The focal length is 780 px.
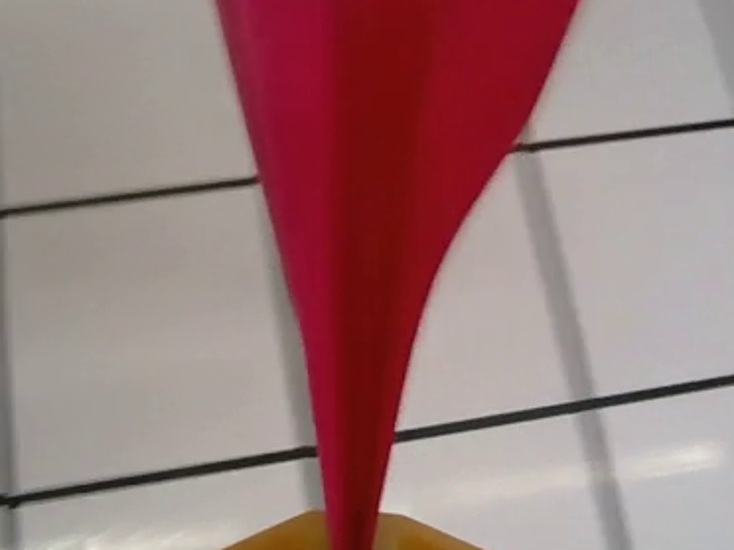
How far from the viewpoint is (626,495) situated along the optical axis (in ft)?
0.90

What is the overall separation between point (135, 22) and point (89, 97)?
3.6 centimetres

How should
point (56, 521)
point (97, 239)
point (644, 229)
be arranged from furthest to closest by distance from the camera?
point (644, 229) > point (97, 239) > point (56, 521)

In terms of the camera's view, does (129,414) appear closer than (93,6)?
Yes

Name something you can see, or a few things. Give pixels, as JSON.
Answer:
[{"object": "paper plane", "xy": [360, 186]}]

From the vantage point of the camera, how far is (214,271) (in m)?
0.28

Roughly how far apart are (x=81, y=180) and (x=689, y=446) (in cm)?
23.8

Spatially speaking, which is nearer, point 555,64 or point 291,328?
point 291,328

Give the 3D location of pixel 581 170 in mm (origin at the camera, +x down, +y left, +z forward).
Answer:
(-40, -83, 304)

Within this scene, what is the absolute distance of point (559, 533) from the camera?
0.876 feet

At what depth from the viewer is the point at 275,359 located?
27.2cm

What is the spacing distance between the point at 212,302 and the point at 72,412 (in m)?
0.06

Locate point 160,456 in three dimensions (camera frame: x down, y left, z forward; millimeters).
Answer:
(61, 69, 259)

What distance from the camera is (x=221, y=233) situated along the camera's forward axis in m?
0.28

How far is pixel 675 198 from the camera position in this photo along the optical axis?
12.01 inches

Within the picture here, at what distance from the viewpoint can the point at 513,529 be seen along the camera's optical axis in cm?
26.6

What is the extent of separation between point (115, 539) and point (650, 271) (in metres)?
0.21

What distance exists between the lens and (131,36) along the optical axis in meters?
0.30
